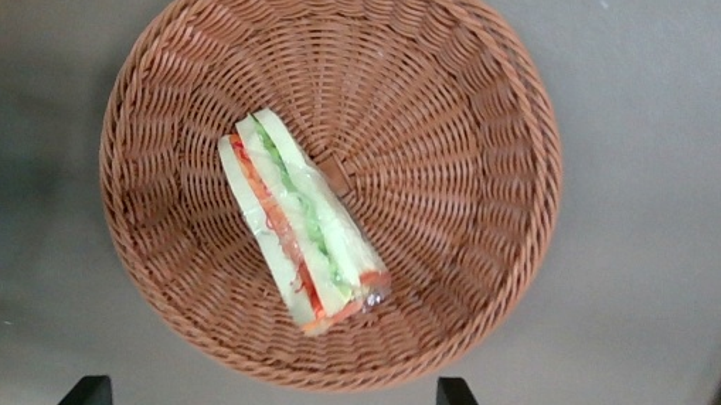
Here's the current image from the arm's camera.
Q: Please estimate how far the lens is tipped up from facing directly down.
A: ~16°.
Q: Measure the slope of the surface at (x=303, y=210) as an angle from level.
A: ~45°.
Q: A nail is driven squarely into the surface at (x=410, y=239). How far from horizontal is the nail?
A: ~87°.
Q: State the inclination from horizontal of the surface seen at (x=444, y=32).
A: ~61°.
